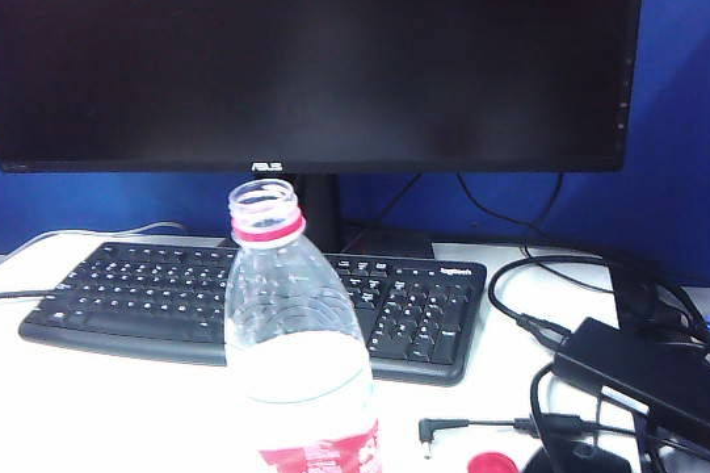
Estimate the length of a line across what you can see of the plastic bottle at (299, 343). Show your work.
Physical size ≈ 6.8 cm
Edges: (229, 366), (358, 325)
Apparent size = sqrt((358 - 229)^2 + (366 - 325)^2) = 135 px
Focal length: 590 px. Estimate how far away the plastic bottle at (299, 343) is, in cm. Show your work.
Distance = focal length * physical size / apparent size = 590 * 6.8 / 135 = 29.7 cm
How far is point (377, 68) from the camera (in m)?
0.48
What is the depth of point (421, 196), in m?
0.69
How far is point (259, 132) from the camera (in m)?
0.54
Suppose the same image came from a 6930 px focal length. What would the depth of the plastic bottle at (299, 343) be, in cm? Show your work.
Distance = focal length * physical size / apparent size = 6930 * 6.8 / 135 = 349.1 cm
